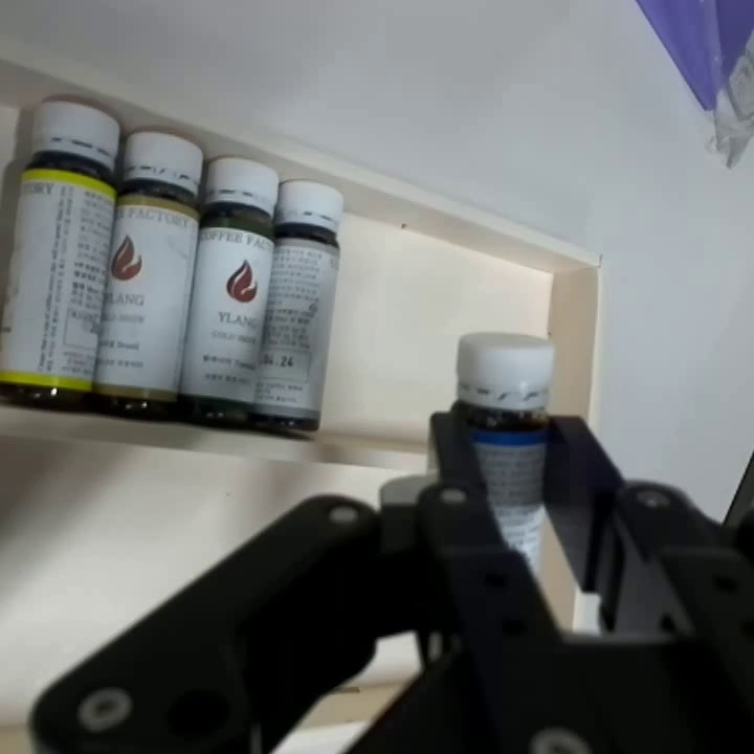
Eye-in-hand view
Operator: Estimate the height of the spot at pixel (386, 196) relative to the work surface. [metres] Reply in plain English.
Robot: It's 0.019 m up.
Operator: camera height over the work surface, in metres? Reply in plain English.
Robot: The camera is at 0.233 m.
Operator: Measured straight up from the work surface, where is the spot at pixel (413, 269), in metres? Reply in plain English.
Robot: Its height is 0.000 m.
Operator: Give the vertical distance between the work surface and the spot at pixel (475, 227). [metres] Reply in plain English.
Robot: Its height is 0.015 m.
